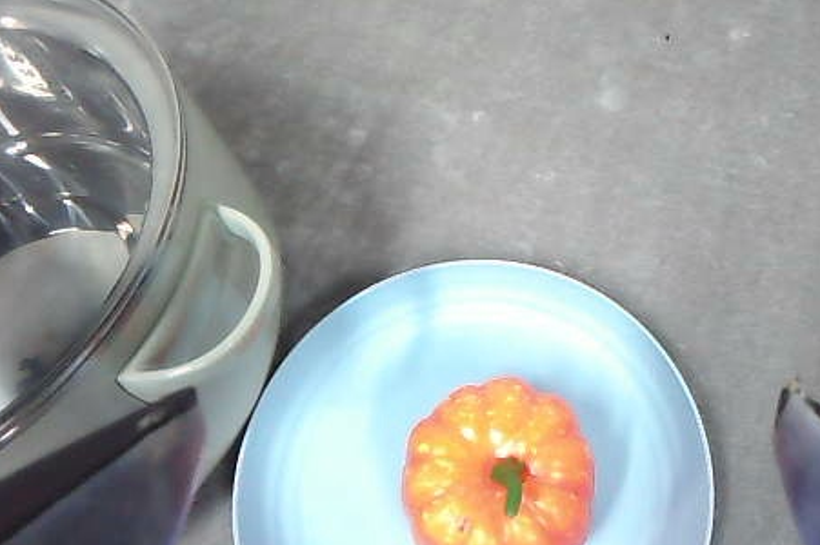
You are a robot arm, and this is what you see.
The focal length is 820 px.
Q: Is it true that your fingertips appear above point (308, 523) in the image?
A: yes
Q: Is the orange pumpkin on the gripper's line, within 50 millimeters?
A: no
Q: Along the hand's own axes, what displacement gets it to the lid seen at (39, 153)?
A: left by 211 millimeters; down by 24 millimeters; forward by 261 millimeters
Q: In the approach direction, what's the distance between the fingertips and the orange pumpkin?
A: 142 millimeters
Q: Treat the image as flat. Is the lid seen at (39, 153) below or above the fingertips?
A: above
